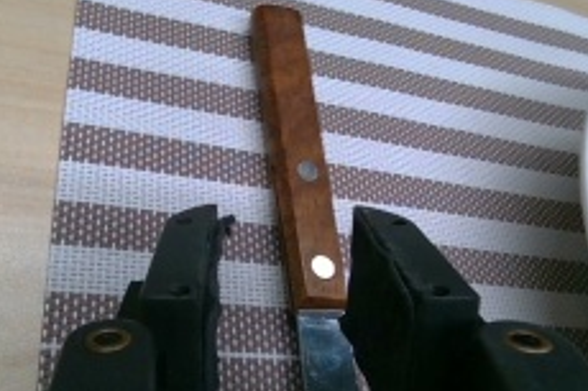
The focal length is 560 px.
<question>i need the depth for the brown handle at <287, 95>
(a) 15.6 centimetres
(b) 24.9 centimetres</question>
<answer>a</answer>
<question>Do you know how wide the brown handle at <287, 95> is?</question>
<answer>1.4 centimetres.</answer>
